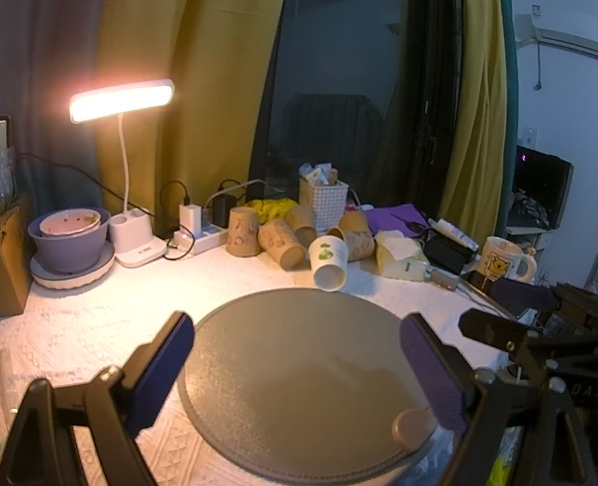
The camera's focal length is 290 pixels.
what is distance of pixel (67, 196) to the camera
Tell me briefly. From the lens, pixel (67, 196) is about 16 inches away.
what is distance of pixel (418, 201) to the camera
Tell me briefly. From the lens, pixel (418, 201) is about 49 inches away.
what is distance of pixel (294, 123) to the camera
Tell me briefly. From the lens, pixel (294, 123) is about 32 inches away.
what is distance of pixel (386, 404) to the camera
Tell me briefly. From the lens, pixel (386, 404) is about 10 inches away.
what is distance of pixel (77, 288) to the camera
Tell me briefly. From the lens, pixel (77, 288) is about 14 inches away.
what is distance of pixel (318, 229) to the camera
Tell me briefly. From the lens, pixel (318, 229) is about 28 inches away.
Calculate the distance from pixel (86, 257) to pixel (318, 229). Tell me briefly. The distance from pixel (86, 257) to pixel (318, 229) is 21 inches.
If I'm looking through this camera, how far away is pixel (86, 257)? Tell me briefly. The estimated depth of pixel (86, 257) from the camera is 15 inches.
